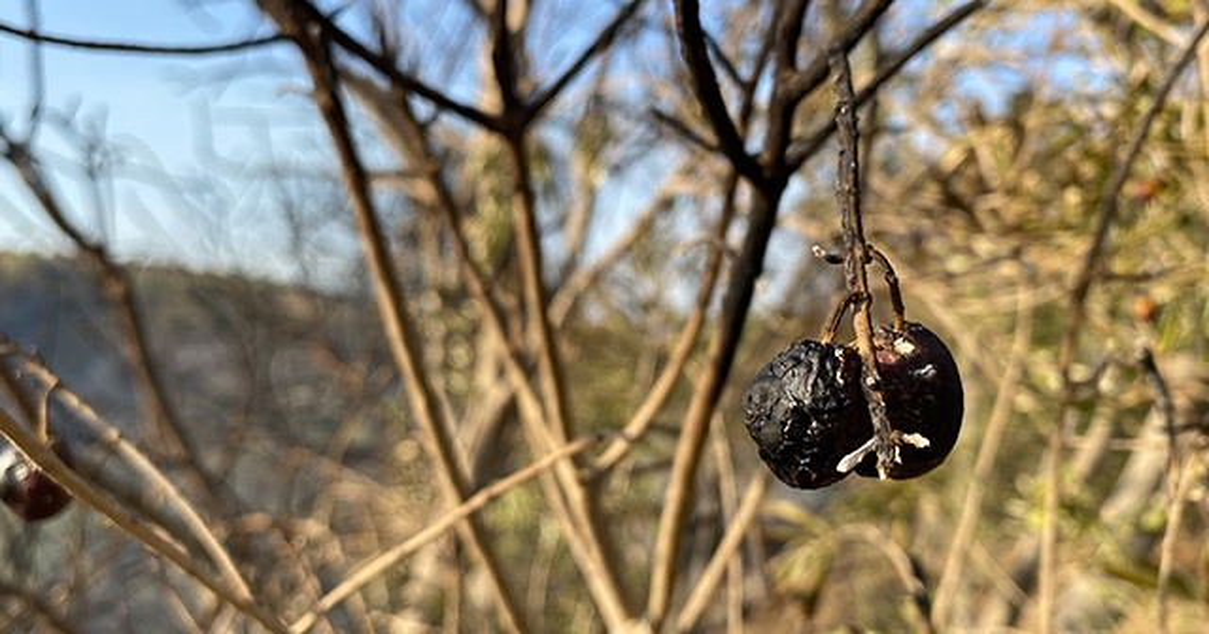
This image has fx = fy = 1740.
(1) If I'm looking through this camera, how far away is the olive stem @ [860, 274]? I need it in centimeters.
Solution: Close to 15.0 centimeters.
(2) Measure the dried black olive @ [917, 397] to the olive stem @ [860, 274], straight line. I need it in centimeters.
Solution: I get 2.0 centimeters.
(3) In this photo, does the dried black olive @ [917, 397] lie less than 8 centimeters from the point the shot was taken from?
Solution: no
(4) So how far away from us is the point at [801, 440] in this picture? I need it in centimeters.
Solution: Around 16.8 centimeters.
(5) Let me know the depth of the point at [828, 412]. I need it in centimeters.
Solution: I'd estimate 16.5 centimeters.
